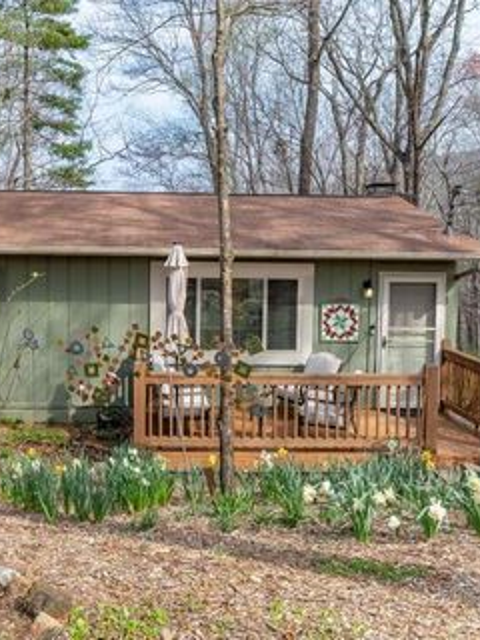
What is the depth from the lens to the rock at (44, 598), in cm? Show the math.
Opposite edges: (15, 601), (72, 601)
Real size across the line of sight ≈ 24.4 cm
Size in pixels = 72 − 15 = 57 px
Focal length ≈ 770 px
Distance = focal length × real size ÷ size in pixels = 770 × 24.4 ÷ 57 = 329.6 cm
